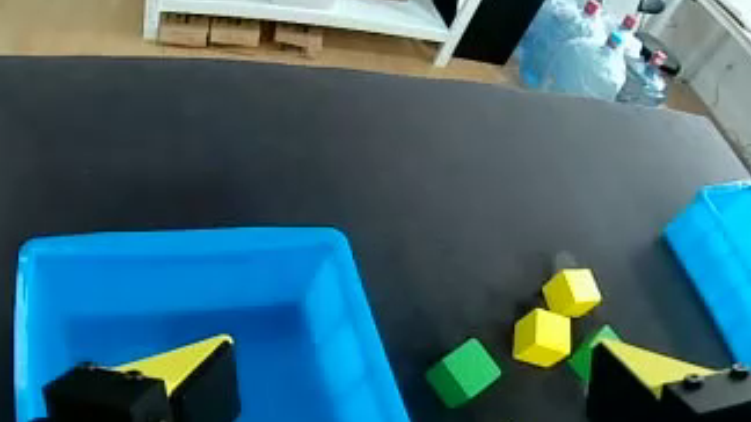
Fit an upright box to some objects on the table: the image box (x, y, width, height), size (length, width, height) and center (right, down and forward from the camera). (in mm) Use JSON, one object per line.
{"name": "green cube", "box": [426, 339, 75, 69], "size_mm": [33, 30, 27], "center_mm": [51, 104, 291]}
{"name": "yellow cube", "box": [512, 308, 58, 61], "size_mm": [34, 30, 29], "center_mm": [113, 94, 325]}

